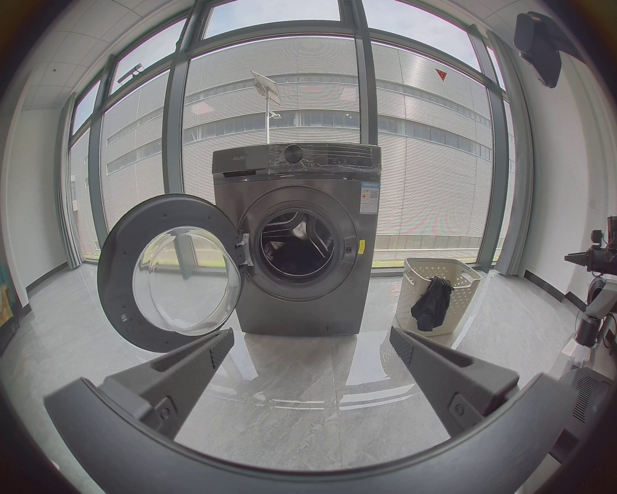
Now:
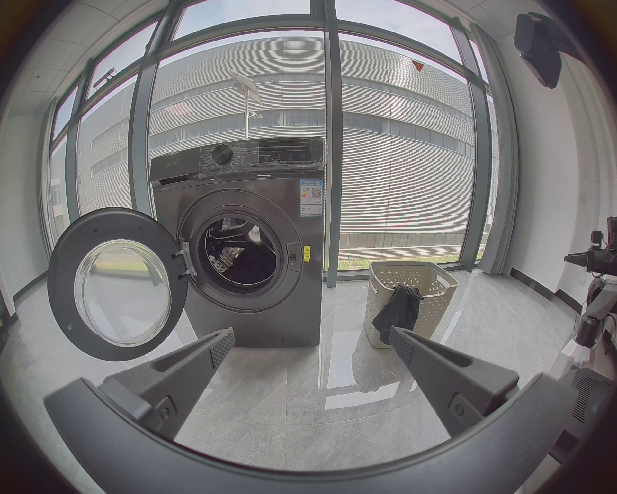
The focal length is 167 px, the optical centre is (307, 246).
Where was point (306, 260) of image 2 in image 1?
[360, 252]
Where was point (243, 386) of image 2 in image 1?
[291, 373]
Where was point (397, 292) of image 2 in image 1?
[434, 282]
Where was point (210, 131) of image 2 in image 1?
[248, 130]
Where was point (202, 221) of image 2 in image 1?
[267, 214]
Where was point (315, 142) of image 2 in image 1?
[374, 150]
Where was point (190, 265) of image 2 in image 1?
[248, 256]
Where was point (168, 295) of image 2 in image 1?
[238, 281]
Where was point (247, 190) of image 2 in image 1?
[314, 188]
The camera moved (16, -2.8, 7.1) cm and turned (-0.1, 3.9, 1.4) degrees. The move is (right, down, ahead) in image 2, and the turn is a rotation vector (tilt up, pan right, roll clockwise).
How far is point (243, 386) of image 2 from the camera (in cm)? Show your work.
In image 1: (291, 373)
Lens distortion: too large to triangulate
Estimated depth ≈ 51.2 cm
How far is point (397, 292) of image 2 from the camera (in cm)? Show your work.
In image 1: (434, 282)
Lens distortion: too large to triangulate
Estimated depth ≈ 53.5 cm
